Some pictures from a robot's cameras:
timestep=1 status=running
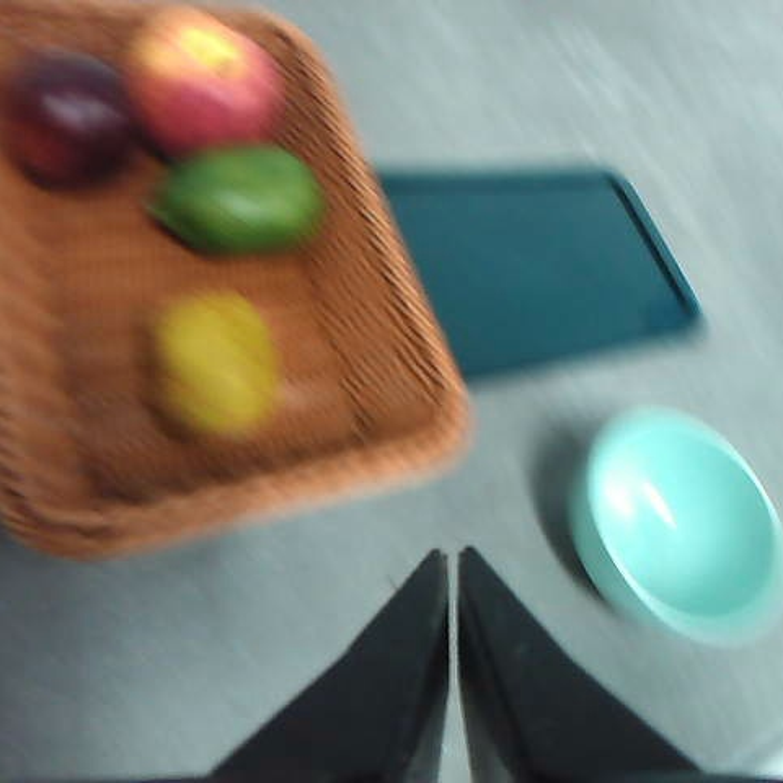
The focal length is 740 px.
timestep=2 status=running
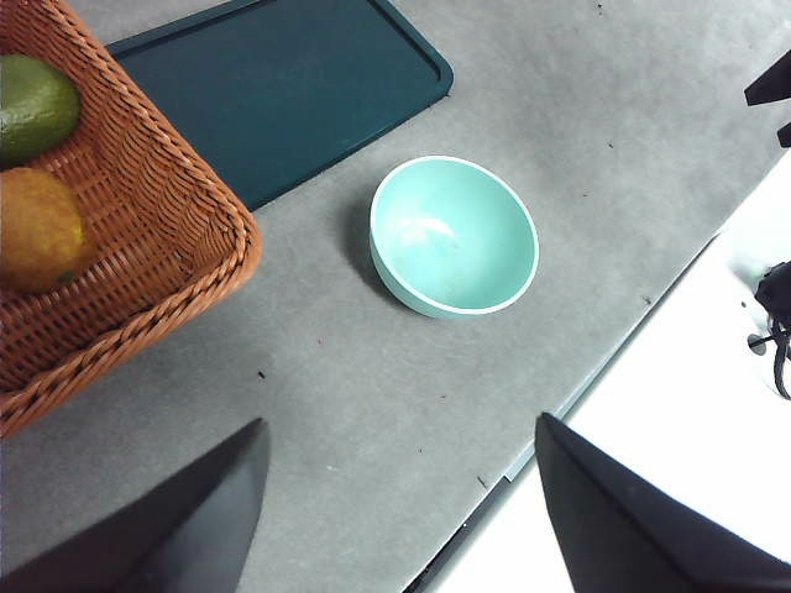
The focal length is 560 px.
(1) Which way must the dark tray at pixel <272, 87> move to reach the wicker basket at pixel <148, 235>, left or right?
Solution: left
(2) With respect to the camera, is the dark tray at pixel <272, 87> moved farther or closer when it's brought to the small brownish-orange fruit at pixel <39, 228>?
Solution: closer
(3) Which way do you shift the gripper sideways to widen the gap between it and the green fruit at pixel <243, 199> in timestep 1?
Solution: right
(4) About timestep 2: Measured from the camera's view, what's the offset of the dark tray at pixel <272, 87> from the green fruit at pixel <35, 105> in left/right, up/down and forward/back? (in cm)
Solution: right: 10.7 / up: 5.6 / forward: 12.1
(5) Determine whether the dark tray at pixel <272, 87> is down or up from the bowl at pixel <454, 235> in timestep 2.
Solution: up
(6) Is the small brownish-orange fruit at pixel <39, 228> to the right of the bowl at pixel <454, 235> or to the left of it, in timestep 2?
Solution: left
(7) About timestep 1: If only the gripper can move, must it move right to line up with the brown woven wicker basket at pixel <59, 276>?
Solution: No
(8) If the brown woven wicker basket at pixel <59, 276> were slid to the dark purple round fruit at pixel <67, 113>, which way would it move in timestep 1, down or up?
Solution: up
